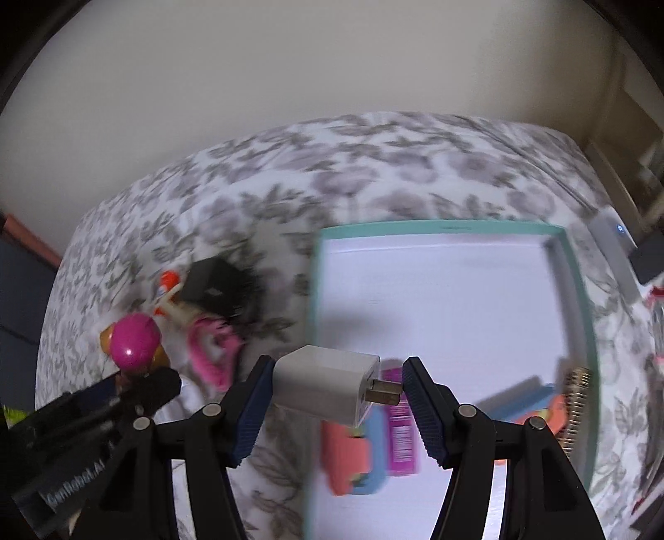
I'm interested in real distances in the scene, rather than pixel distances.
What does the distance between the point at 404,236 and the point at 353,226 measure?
43mm

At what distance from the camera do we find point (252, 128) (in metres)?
0.343

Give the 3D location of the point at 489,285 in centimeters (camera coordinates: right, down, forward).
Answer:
(12.7, -0.6, 18.5)

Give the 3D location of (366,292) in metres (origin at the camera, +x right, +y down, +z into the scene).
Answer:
(0.024, 0.000, 0.204)

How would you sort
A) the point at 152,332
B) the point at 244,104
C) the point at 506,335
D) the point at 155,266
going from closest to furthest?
the point at 152,332 < the point at 506,335 < the point at 155,266 < the point at 244,104

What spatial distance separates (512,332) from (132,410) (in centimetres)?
25.3

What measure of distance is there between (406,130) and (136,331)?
35.3 centimetres

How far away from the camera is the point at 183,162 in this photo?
366mm

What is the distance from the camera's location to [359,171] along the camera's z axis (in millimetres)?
259

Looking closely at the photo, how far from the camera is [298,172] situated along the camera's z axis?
0.276m

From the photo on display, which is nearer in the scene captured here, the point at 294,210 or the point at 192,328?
the point at 192,328

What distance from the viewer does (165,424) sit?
6.5 cm

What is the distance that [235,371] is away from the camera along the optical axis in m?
0.195

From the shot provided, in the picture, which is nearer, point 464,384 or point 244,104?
point 464,384

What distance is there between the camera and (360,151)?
0.273m

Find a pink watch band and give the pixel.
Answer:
(212, 349)

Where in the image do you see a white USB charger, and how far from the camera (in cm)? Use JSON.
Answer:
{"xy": [328, 384], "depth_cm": 9.8}

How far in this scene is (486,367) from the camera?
16.3 cm

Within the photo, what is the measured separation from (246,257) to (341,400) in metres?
0.193
